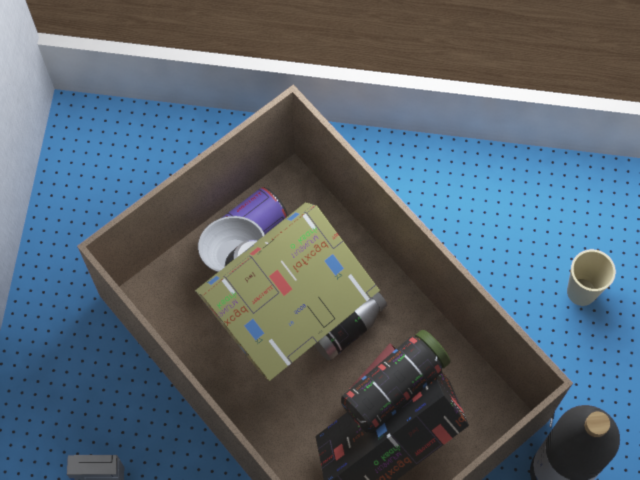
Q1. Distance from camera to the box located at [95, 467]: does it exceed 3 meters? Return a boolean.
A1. False

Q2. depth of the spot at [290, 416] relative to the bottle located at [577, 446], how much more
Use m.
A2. 0.28

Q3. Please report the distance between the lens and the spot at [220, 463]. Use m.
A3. 2.08

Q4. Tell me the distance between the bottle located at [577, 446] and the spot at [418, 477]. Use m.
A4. 0.32

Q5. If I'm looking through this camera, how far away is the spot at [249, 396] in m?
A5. 2.11

